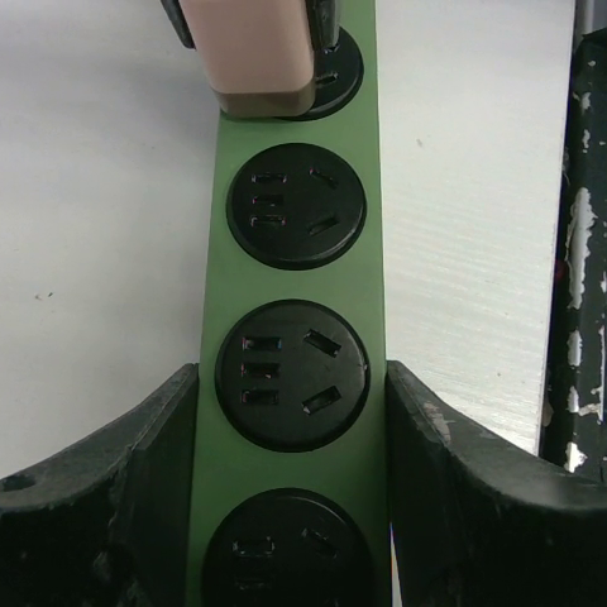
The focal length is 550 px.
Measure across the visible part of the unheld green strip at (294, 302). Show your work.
Real span ≈ 4.5 cm
Edge pixels: (205, 303), (382, 302)
Span in the image = √((382 - 205)² + (303 - 302)²) = 177 px
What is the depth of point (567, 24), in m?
0.226
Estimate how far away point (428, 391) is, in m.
0.120
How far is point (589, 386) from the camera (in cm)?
16.6
